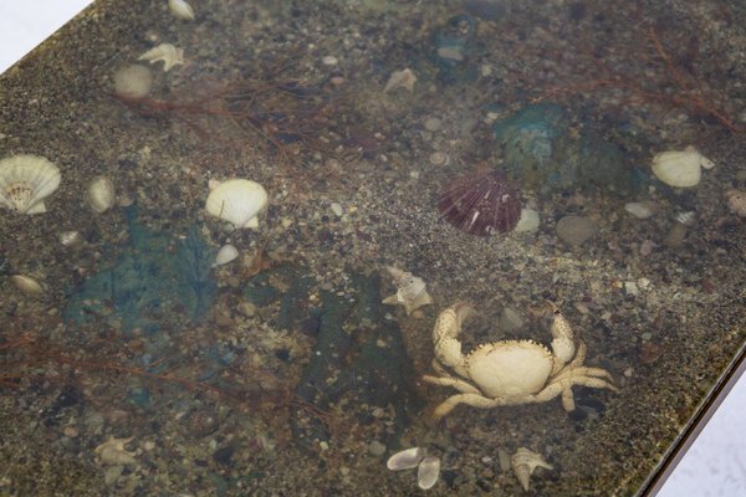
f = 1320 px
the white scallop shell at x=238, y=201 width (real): 1.8 inches
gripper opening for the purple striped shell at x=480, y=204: 2.4 inches
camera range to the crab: 36.7 inches
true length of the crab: 4.9 inches
